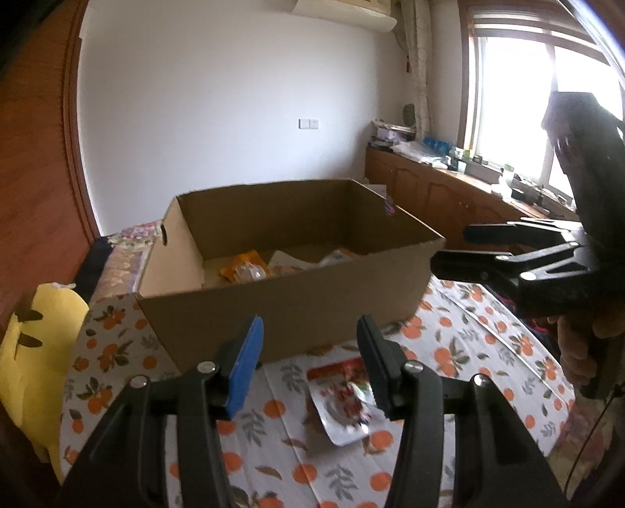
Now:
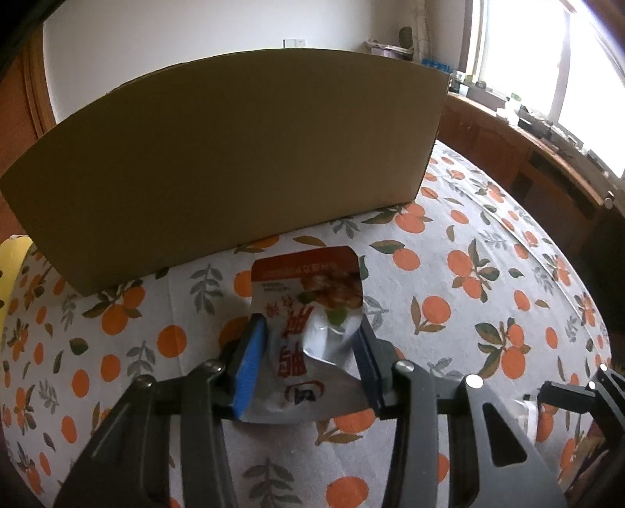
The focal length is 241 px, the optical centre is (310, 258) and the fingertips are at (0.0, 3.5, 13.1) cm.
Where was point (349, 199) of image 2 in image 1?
[373, 322]
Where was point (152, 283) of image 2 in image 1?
[254, 373]
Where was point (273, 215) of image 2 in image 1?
[327, 334]
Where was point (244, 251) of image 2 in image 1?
[312, 355]
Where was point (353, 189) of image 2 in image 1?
[378, 317]
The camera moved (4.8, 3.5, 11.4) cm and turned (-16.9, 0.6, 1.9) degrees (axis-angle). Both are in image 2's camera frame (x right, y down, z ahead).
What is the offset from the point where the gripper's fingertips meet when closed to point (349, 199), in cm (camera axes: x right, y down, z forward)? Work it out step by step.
In image 1: (373, 322)
Lens distortion: too large to triangulate
Estimated depth ≈ 17.1 cm
Right of the camera = (x - centre x) × depth / focal length = (349 - 310) × 17.1 / 241 = 2.8 cm
Down from the camera = (y - centre y) × depth / focal length = (199 - 258) × 17.1 / 241 = -4.2 cm
From the fingertips = (right, down, depth) - fingertips = (2.8, -4.2, 17.1) - (0.0, 3.5, 13.1) = (2.8, -7.7, 4.0) cm
Would closing now pinch that exact spot? no
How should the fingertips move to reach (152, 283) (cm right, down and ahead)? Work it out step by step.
In image 1: (254, 373)
Lens distortion: too large to triangulate
Estimated depth ≈ 14.1 cm
Right of the camera ≈ -11.1 cm
Down from the camera ≈ 1.8 cm
From the fingertips = (right, down, depth) - fingertips = (-11.1, 1.8, 14.1) - (0.0, 3.5, 13.1) = (-11.1, -1.7, 1.0) cm
Would closing now pinch that exact spot? no
